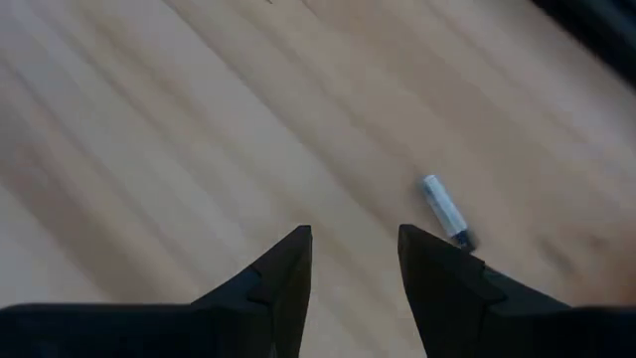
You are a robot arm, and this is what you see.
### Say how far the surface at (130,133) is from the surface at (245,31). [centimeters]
8.8

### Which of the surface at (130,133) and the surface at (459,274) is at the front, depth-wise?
surface at (459,274)

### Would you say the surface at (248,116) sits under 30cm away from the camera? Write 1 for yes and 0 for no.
1

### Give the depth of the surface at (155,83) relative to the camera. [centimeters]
18.5

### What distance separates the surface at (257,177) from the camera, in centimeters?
17.6

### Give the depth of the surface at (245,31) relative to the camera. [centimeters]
17.9

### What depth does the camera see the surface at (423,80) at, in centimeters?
16.6

